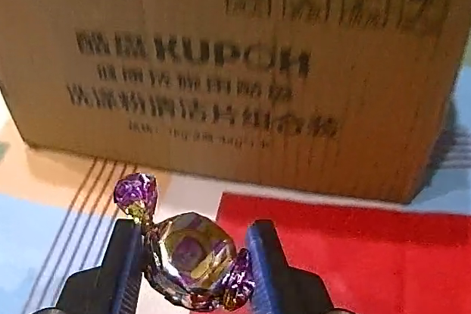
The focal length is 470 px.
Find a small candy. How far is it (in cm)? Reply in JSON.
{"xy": [196, 267], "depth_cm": 11.3}
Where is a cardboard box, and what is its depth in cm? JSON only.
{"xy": [247, 7], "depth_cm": 16.9}
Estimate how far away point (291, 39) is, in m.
0.17
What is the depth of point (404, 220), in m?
0.22
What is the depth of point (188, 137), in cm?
23.1
